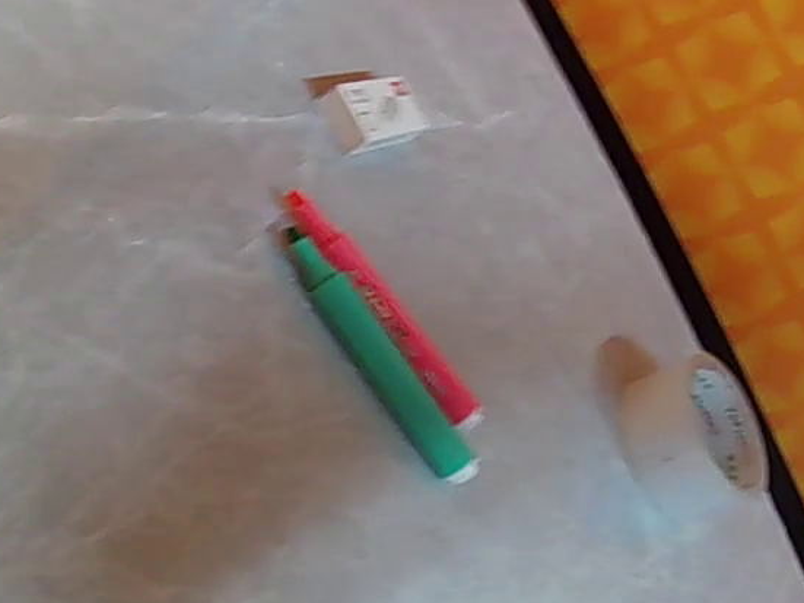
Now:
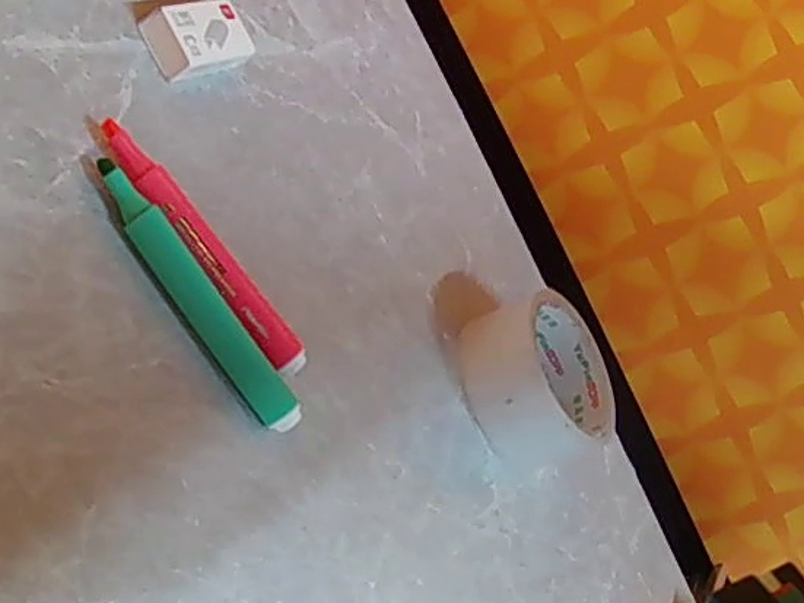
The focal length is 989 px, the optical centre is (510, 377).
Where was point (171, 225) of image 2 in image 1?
[356, 290]
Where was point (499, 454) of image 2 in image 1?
[656, 509]
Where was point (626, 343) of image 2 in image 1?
[777, 404]
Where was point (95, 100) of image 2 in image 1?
[279, 171]
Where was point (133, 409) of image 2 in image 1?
[322, 459]
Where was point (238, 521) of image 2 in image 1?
[416, 565]
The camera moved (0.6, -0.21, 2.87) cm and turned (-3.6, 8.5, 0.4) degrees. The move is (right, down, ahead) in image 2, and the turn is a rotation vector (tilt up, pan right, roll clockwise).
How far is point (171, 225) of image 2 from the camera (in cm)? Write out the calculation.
Match in image 1: (356, 290)
Lens distortion: too large to triangulate
Depth by eye ≈ 33.5 cm
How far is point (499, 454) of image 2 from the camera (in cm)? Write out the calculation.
Match in image 1: (656, 509)
Lens distortion: small
Corrected for the turn = (656, 509) rotated by (3.6, -8.5, -0.4) degrees = (508, 445)
Parallax in x = 508 − 499 = 9 px, too small to triangulate
Depth by eye ≈ 51.6 cm
